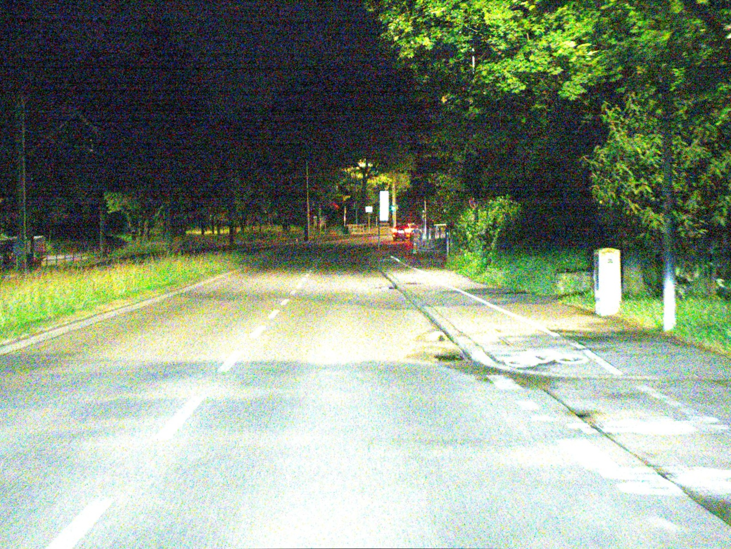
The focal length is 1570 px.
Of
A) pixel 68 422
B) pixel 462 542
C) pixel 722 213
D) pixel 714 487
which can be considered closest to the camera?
pixel 462 542

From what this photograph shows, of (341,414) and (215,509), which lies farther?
(341,414)

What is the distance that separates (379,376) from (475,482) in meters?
7.26

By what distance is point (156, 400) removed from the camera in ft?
47.2

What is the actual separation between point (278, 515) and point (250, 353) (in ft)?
37.3

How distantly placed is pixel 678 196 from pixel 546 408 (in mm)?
13218

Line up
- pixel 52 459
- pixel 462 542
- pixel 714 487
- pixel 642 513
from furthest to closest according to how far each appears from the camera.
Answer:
pixel 52 459, pixel 714 487, pixel 642 513, pixel 462 542

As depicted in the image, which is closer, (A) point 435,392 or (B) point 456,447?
(B) point 456,447

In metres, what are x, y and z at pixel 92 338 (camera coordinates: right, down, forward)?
(-3.89, 0.90, 22.29)

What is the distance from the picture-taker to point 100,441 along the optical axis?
11.6m

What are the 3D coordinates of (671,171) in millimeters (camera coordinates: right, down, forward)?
(5168, -1732, 26467)

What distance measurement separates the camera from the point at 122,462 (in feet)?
34.3

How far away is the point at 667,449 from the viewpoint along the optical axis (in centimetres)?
1145

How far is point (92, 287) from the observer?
3102 cm

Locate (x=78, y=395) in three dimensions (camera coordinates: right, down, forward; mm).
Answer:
(-2683, 1129, 14659)

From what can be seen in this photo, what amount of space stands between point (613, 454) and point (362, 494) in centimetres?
252

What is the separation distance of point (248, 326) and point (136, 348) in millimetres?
4591

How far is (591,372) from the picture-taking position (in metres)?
17.3

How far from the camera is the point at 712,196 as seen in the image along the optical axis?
26493 millimetres

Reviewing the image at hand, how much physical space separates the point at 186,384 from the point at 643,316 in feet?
34.3

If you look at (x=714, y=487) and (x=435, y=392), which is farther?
(x=435, y=392)

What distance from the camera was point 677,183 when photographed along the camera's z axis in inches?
852

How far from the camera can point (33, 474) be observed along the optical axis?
10.1 m
